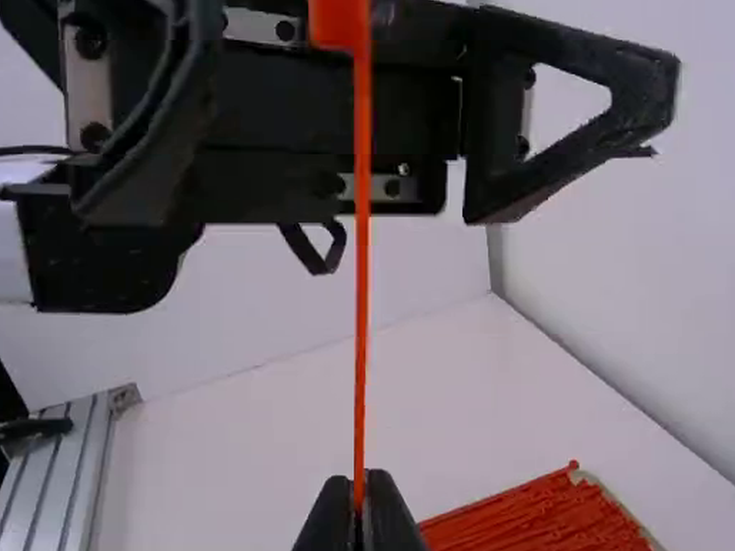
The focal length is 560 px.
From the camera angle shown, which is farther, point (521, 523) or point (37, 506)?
point (37, 506)

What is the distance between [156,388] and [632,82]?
86.7 cm

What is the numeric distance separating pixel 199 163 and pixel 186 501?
622 mm

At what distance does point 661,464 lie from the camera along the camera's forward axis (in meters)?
0.61

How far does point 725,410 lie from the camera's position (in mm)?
583

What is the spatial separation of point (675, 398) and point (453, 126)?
0.60 meters

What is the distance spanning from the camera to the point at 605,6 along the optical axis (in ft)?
2.00

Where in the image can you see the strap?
(360,306)

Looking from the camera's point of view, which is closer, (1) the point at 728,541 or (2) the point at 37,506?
(1) the point at 728,541

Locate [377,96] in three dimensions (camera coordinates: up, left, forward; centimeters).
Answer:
(5.6, -0.3, 17.8)

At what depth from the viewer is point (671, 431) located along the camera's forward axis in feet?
2.20

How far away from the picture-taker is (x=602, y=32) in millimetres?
625

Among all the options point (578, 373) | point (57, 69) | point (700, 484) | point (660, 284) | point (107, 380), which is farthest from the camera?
point (107, 380)

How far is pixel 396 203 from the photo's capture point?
0.616ft

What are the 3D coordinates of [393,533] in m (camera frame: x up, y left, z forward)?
(-0.032, -0.003, 0.069)

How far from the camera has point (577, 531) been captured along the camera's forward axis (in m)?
0.54

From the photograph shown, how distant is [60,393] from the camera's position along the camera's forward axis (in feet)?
2.70

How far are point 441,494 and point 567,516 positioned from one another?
5.20 inches
